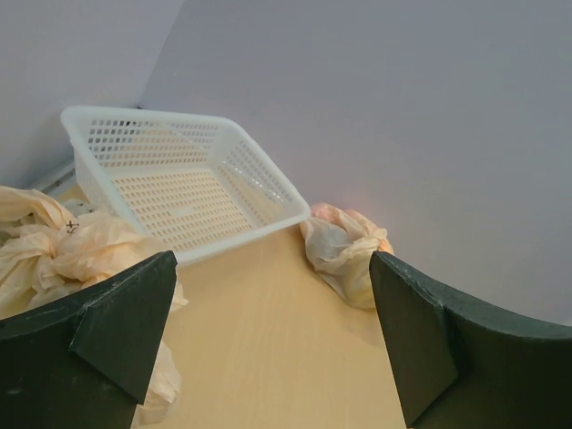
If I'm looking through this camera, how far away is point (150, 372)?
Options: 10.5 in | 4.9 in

4.9 in

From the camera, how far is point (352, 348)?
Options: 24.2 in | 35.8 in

24.2 in

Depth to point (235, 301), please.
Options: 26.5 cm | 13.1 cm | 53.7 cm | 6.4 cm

53.7 cm

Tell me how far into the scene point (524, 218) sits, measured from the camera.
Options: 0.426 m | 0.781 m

0.781 m

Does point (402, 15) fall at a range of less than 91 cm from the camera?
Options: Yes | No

Yes

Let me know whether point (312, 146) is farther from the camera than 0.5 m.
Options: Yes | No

Yes

